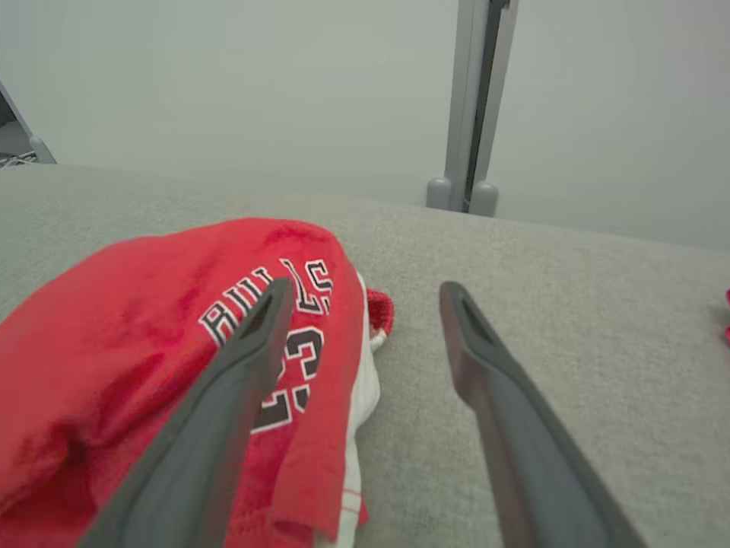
What's the distance to the point at (674, 441) from the camera position? (in centimeters) Just the number.

15.6

distance camera the point at (713, 491)
(in centimeters) Just the number.

14.0

Distance from camera: which is greater, the point at (538, 213) or the point at (78, 473)?

point at (538, 213)

Give me the depth of the point at (521, 164). (in centimeters) Just the number.

52.5

